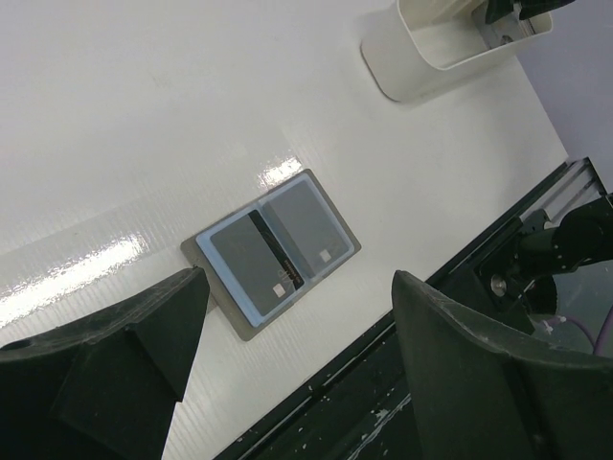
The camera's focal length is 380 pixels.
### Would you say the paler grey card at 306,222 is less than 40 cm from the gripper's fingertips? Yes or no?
yes

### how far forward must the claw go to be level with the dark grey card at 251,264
4.3 in

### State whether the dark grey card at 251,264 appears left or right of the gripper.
left

